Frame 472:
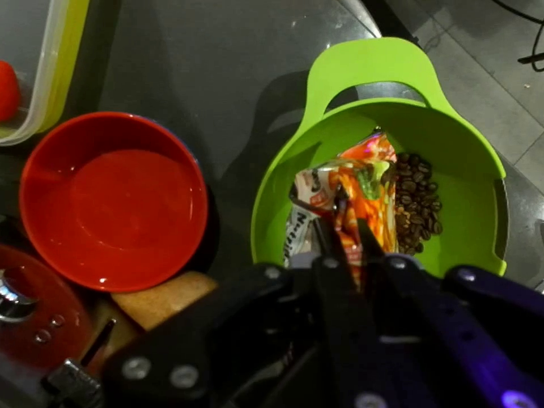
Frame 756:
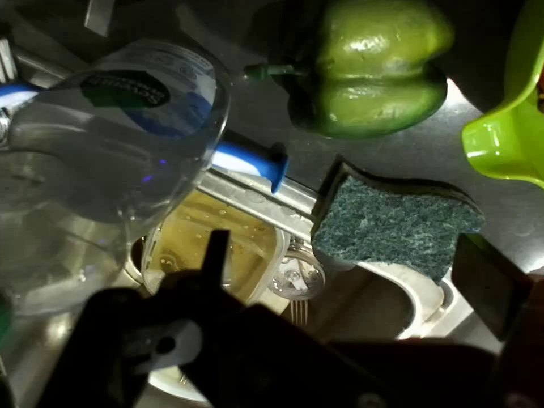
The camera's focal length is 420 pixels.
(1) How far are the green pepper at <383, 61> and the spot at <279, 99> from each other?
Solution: The estimated distance from the spot at <279, 99> to the green pepper at <383, 61> is 10.9 cm.
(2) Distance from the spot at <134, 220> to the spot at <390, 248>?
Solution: The distance from the spot at <390, 248> to the spot at <134, 220> is 22.5 cm.
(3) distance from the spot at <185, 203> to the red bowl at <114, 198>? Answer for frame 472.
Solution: The Euclidean distance from the spot at <185, 203> to the red bowl at <114, 198> measures 6.2 cm.
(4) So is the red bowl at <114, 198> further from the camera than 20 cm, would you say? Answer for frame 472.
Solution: yes
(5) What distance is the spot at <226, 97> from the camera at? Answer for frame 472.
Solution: Along the camera's viewing axis, the spot at <226, 97> is 35.6 cm out.
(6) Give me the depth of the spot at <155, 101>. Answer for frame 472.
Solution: Seen from the camera, the spot at <155, 101> lies at a depth of 35.3 cm.
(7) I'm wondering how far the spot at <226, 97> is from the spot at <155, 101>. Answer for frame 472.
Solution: A straight line from the spot at <155, 101> to the spot at <226, 97> would be 6.1 cm long.
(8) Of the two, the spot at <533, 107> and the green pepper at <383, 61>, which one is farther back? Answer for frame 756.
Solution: Comparing the green pepper at <383, 61> and the spot at <533, 107>, the more distant object is the spot at <533, 107>.
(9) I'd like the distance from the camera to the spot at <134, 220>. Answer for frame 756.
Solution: The distance between the lens and the spot at <134, 220> is 15.8 cm.
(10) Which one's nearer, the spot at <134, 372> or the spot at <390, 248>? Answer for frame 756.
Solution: In the depth comparison of the spot at <134, 372> and the spot at <390, 248>, the closer one is the spot at <134, 372>.
